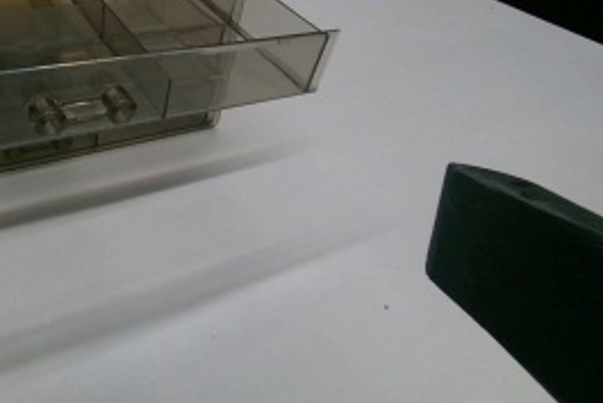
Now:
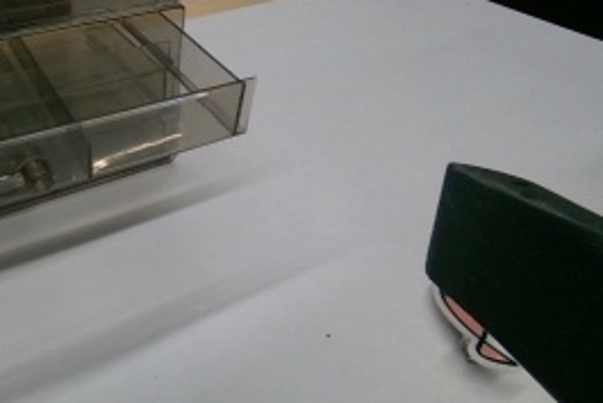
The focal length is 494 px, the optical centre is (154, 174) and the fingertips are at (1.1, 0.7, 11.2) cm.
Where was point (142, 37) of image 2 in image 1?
out of view
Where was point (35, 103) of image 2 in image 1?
[93, 41]
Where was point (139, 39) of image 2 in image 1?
out of view
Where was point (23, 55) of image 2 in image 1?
out of view
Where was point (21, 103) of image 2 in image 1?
[79, 40]
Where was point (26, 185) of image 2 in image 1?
[107, 113]
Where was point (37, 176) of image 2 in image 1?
[119, 104]
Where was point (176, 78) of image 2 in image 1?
[235, 33]
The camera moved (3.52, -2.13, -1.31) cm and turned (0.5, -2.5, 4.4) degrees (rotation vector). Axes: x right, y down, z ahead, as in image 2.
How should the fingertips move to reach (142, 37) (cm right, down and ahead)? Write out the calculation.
Match in image 1: out of view, so can't triangulate
Estimated depth ≈ 26.1 cm
Right of the camera = (x - centre x) * depth / focal length = (142 - 154) * 26.1 / 494 = -0.6 cm
Down from the camera = (y - centre y) * depth / focal length = (37 - 174) * 26.1 / 494 = -7.2 cm
Offset = (right, down, depth) - fingertips = (-0.6, -7.2, 26.1) - (1.1, 0.7, 11.2) = (-1.7, -7.9, 14.9) cm
If I closed now, would that point be between the fingertips? no
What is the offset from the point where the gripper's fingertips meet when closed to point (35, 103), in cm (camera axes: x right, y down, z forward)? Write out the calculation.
Match in image 1: (93, 41)
Lens distortion: small
Corrected for the turn = (93, 41) rotated by (-0.5, 2.5, -4.4) degrees = (105, 50)
Disparity in x = 105 - 35 = 70 px
Pixels from centre = 105 - 154 = -49 px
Depth = (focal length * move right - pixels from centre * move ahead) / disparity = (494 * 3.52 - (-49) * (-1.31)) / 70 = (1738.88 - 64.19) / 70 = 1674.69 / 70 = 23.9 cm
Right of the camera = (x - centre x) * depth / focal length = (35 - 154) * 23.9 / 494 = -5.8 cm
Down from the camera = (y - centre y) * depth / focal length = (103 - 174) * 23.9 / 494 = -3.4 cm
Offset = (right, down, depth) - fingertips = (-5.8, -3.4, 23.9) - (1.1, 0.7, 11.2) = (-6.9, -4.1, 12.7) cm
If I closed now, would that point be between the fingertips? no
